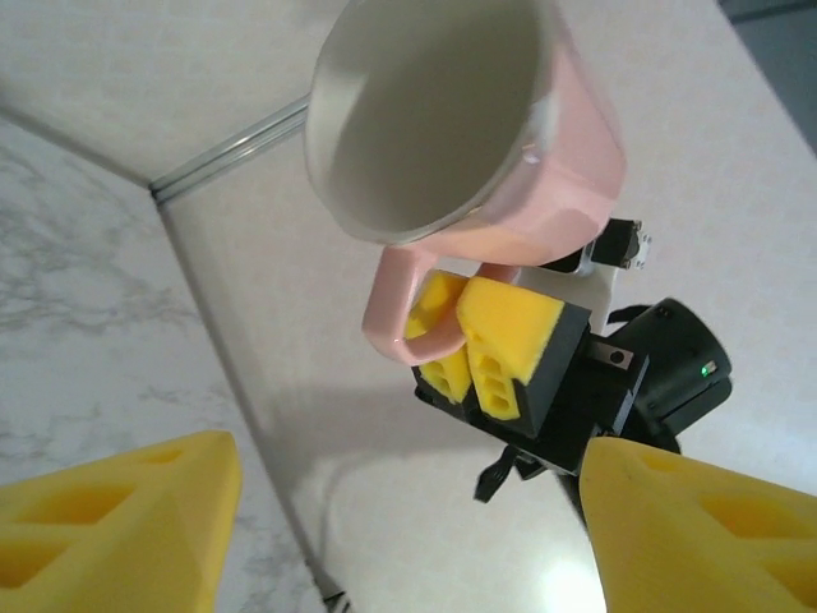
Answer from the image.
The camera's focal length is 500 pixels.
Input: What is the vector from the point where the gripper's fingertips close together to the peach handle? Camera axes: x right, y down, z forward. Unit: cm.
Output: (-0.2, -4.1, 5.5)
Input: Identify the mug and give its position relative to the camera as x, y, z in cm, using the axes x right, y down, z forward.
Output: (1.7, -5.1, 15.4)
